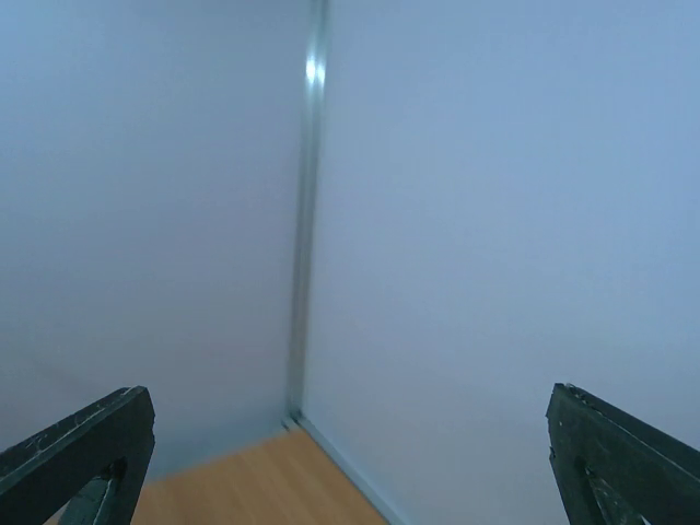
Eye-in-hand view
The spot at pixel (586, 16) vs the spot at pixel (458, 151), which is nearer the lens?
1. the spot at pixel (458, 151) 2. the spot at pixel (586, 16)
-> 2. the spot at pixel (586, 16)
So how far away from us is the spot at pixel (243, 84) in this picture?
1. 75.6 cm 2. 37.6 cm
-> 1. 75.6 cm
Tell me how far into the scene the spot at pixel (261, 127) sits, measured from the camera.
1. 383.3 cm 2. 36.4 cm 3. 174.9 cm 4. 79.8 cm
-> 4. 79.8 cm
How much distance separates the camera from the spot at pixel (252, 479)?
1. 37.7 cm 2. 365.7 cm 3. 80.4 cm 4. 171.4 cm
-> 3. 80.4 cm
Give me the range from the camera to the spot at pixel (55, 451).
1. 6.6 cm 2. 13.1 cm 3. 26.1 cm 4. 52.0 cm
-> 1. 6.6 cm
